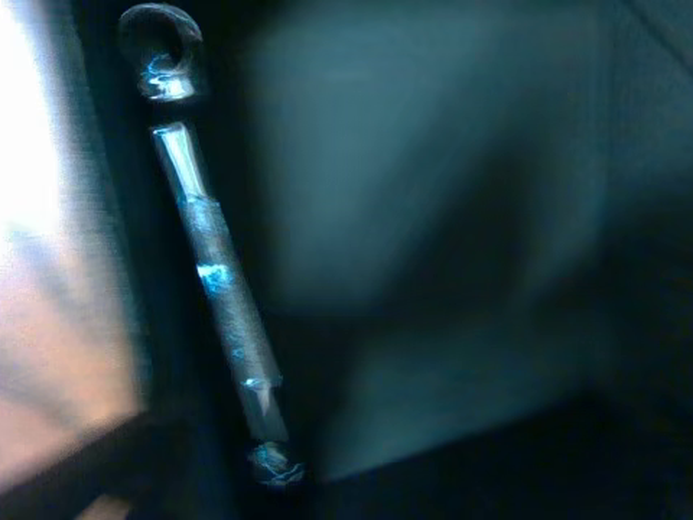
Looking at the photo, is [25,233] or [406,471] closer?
[25,233]

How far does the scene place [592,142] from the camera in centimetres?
19.4

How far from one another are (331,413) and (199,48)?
142 millimetres

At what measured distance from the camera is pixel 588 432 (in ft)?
0.669

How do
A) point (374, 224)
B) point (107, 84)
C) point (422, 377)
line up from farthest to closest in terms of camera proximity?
point (422, 377), point (374, 224), point (107, 84)

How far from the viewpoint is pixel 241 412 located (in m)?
0.169

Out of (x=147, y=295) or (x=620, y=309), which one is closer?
(x=147, y=295)

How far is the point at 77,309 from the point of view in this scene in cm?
16.2

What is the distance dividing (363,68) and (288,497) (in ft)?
0.545

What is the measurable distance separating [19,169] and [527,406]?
0.733 ft

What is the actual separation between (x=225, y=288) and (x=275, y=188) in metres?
0.037

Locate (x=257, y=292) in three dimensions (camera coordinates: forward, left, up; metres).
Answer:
(0.170, 0.031, -0.012)

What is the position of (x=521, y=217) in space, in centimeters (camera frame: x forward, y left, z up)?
(19.5, -7.5, 1.8)

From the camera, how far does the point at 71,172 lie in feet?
0.495

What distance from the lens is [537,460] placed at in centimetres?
19.4

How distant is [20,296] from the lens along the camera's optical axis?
0.156m

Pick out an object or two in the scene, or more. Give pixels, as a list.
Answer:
- silver wrench (214, 275)

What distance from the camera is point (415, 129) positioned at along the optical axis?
0.173m
